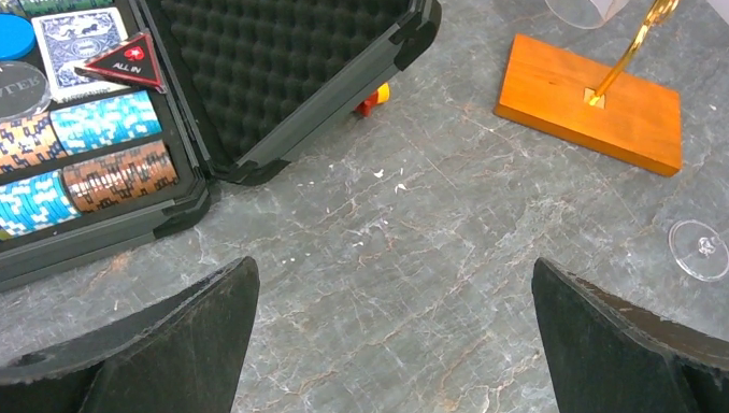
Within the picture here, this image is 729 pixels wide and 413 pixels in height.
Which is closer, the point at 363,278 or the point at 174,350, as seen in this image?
the point at 174,350

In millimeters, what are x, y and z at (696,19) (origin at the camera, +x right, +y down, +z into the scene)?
(485, -274, 638)

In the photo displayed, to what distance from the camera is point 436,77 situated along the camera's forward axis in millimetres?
519

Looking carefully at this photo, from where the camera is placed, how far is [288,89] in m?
0.367

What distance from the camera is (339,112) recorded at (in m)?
0.349

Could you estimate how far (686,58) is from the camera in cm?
59.2

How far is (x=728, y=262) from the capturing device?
445mm

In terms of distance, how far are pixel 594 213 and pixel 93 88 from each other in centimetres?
46.7

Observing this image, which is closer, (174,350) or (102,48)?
(174,350)

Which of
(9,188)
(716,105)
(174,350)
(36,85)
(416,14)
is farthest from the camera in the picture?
(716,105)

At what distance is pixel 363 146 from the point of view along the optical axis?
46.3 cm

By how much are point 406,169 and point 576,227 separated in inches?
7.05

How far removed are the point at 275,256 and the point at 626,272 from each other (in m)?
0.330

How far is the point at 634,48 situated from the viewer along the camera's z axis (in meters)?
0.444

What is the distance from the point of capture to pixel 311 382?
356mm

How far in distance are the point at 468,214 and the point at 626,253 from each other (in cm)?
16.4

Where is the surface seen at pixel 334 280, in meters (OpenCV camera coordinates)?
(-0.024, 0.062, 0.395)

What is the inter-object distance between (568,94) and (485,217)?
18.8cm

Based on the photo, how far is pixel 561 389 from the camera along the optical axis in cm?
11.8

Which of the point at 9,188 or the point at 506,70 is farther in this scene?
the point at 506,70

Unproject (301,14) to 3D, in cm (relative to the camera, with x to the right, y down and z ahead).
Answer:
(-4.8, -14.9, 36.6)

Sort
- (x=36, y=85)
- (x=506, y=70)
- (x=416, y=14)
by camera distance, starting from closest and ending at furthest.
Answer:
(x=416, y=14)
(x=36, y=85)
(x=506, y=70)

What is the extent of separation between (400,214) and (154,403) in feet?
1.157
